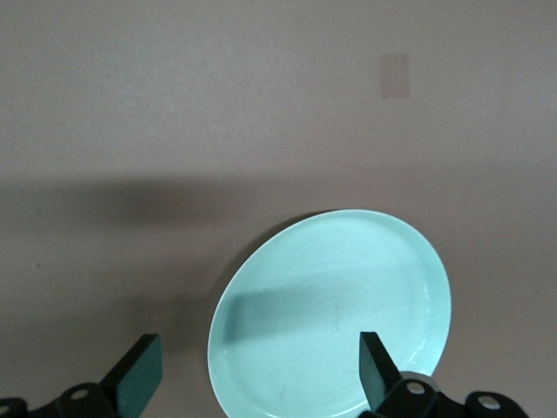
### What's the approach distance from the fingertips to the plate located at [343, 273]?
Around 81mm forward.

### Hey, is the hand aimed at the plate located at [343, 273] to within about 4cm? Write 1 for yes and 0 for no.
0

